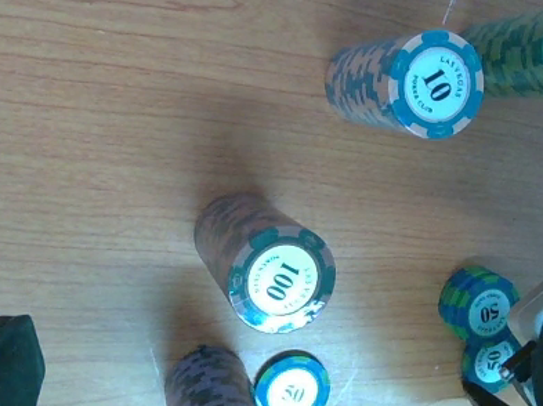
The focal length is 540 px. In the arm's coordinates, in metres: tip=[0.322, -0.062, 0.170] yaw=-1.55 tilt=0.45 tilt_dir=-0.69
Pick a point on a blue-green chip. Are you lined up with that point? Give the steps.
Blue-green chip: pixel (293, 385)
Going straight down, the gripper lands at: (183, 197)
Offset right in the image ≈ 0.051 m
Offset up in the image ≈ -0.098 m
Image right, in the arm's axes = (cos(yaw), sin(yaw)) = (cos(-1.55), sin(-1.55)) = (0.021, -1.000)
Image up, in the arm's axes = (-sin(yaw), cos(yaw)) = (1.000, 0.021)
Move = offset right · image right + offset up · image up = 0.051 · (0.021, -1.000) + (-0.098) · (1.000, 0.021) = (-0.097, -0.053) m
Target = tip + move = (0.322, -0.062) + (-0.097, -0.053) = (0.225, -0.115) m
Distance to move = √((-0.097)² + (-0.053)²) = 0.111 m
Lined up (within 0.02 m)? 0.111 ≥ 0.02, so no
